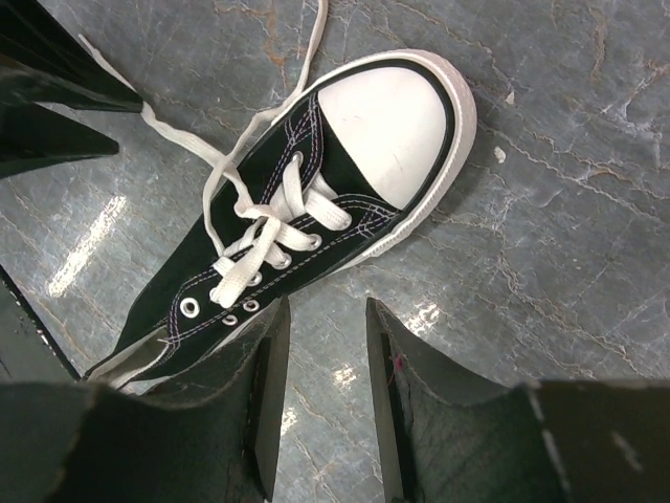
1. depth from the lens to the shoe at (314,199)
18.3 cm
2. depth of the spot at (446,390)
7.1 cm
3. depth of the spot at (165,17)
25.6 cm
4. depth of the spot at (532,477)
3.6 cm
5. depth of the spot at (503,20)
19.3 cm
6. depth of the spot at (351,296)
24.4 cm
